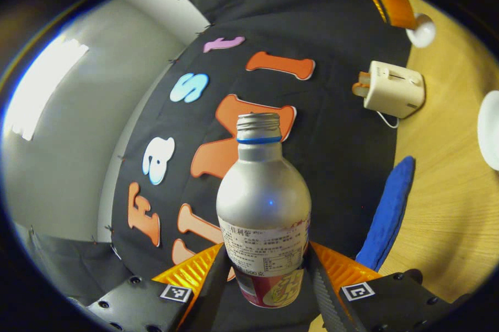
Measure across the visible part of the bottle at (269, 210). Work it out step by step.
True size ≈ 5.2 cm
Edges: (216, 210), (310, 210)
Apparent size = 310 − 216 = 94 px
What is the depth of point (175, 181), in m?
0.567
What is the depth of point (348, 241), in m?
0.418
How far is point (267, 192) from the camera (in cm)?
8.6
